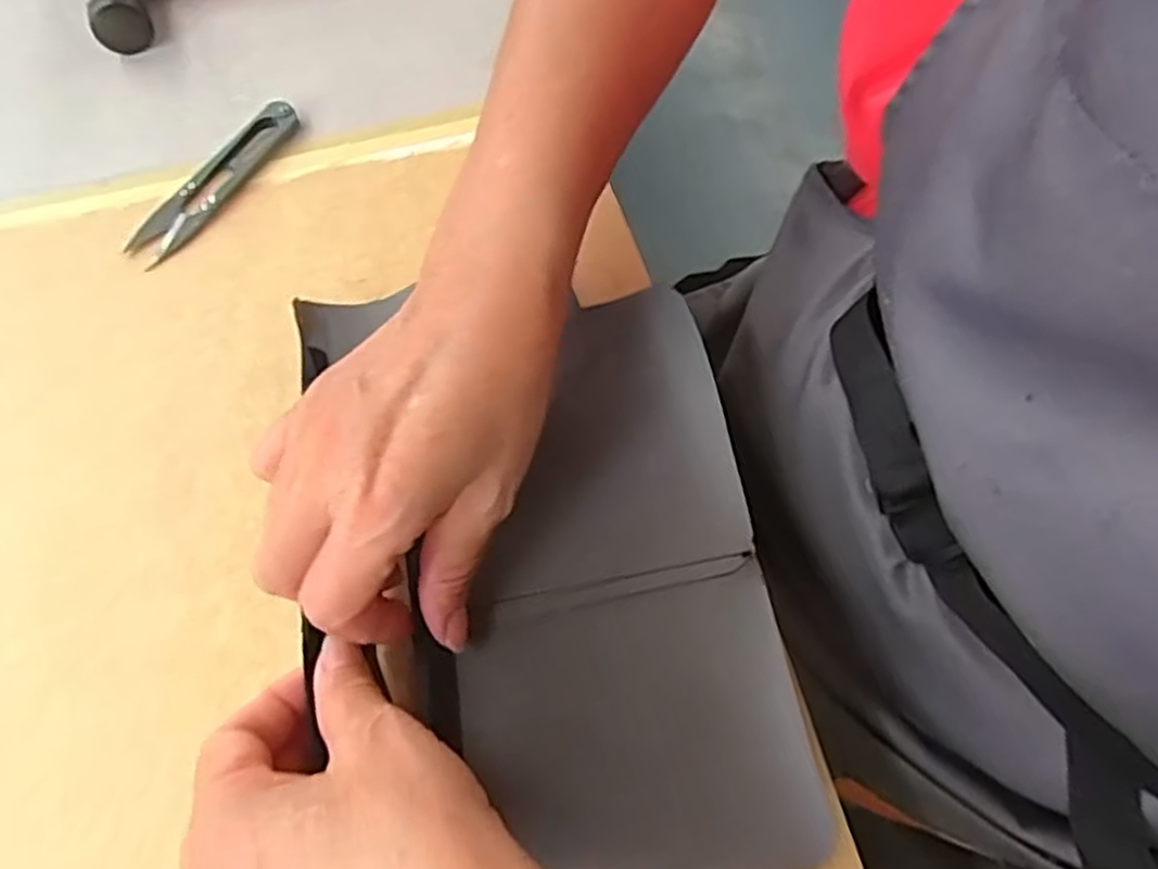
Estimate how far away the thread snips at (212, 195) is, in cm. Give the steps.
Endpoints: (133, 257), (292, 106)
Actual size ≈ 10.5 cm
Size in the image = √((292 - 133)² + (257 - 106)²) = 219 px
Focal length ≈ 780 px
Distance = focal length · actual size / size in the image = 780 · 10.5 / 219 = 37.4 cm
